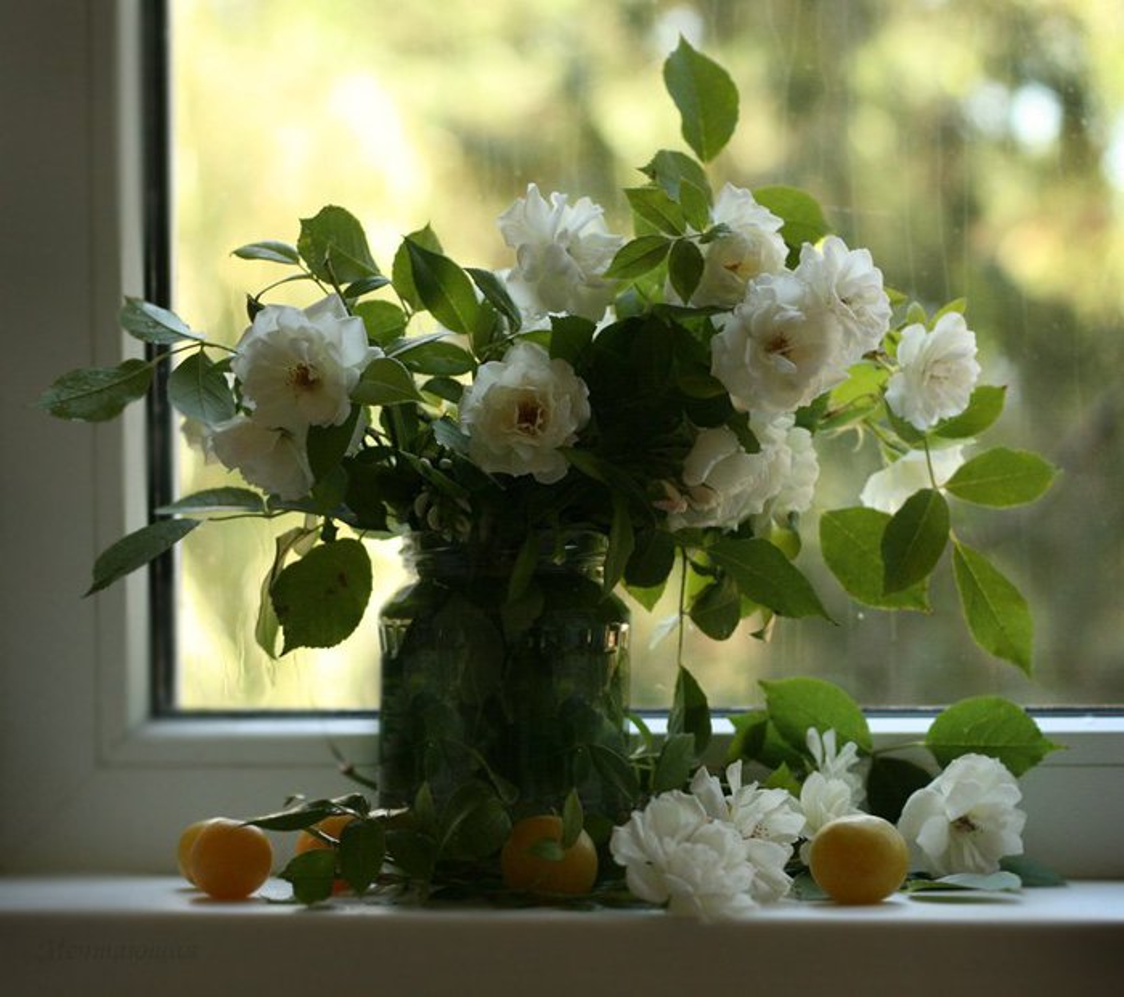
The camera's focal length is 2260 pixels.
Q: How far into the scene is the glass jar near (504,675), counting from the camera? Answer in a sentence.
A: From the viewpoint of this photo, the glass jar near (504,675) is 35.0 in away.
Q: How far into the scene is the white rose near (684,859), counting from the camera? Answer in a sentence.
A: From the viewpoint of this photo, the white rose near (684,859) is 32.9 in away.
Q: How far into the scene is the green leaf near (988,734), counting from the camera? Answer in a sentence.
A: From the viewpoint of this photo, the green leaf near (988,734) is 37.4 in away.
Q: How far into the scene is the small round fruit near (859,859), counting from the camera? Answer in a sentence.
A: From the viewpoint of this photo, the small round fruit near (859,859) is 34.4 in away.
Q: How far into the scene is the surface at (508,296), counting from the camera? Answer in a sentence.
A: From the viewpoint of this photo, the surface at (508,296) is 34.7 in away.
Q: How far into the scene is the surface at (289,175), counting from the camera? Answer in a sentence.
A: From the viewpoint of this photo, the surface at (289,175) is 41.9 in away.
